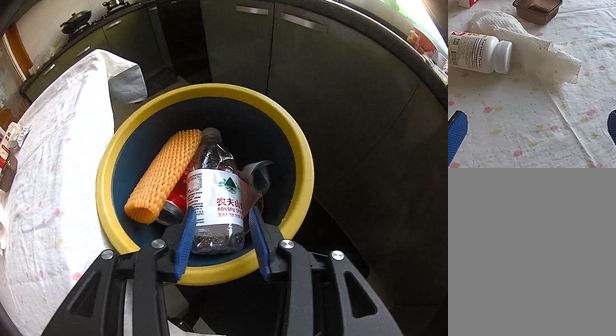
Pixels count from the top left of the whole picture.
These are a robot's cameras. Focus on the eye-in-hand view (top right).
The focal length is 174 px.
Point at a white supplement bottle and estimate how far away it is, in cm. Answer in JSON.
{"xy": [476, 56], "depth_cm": 18.7}
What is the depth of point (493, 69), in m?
0.198
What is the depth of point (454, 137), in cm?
8.8
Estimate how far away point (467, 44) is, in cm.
18.8
